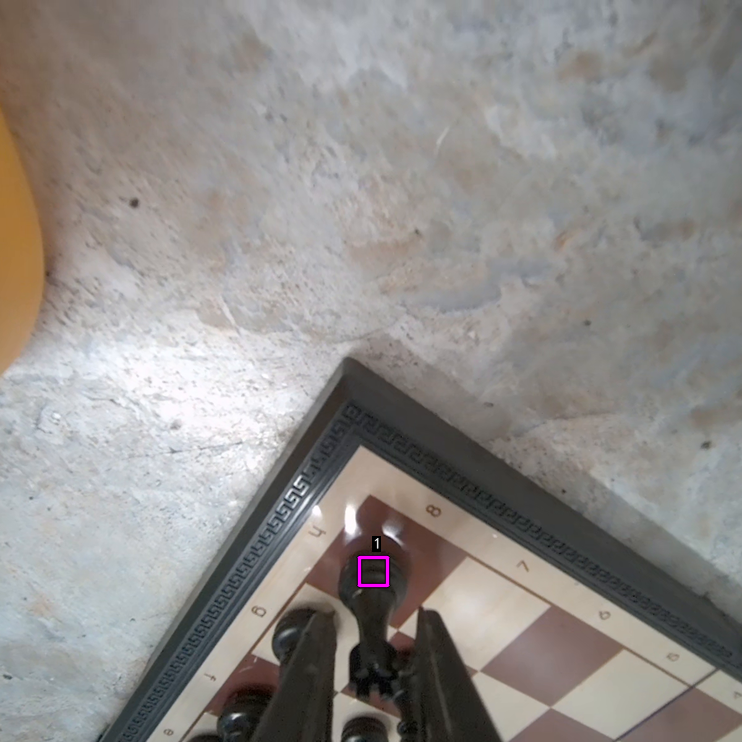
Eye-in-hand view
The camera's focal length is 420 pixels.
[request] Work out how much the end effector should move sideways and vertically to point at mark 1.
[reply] Translate 0.1 centimeters to the right and 0.4 centimeters up.
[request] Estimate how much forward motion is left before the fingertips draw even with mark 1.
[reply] 1.4 centimeters ahead.
